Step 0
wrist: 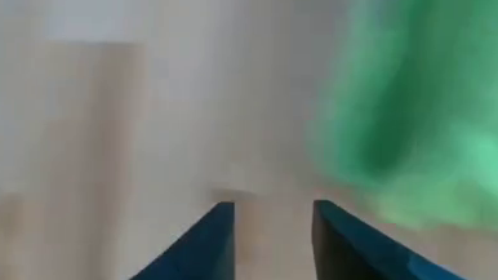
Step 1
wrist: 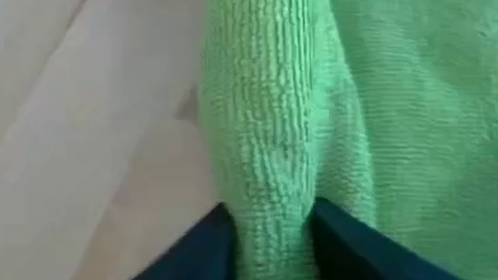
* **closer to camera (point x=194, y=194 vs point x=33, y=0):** Point x=194, y=194.
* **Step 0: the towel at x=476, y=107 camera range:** 14.0 cm.
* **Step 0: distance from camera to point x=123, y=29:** 17.4 cm.
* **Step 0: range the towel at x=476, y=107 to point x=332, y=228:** 8.3 cm.
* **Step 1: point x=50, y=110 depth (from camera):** 11.5 cm.
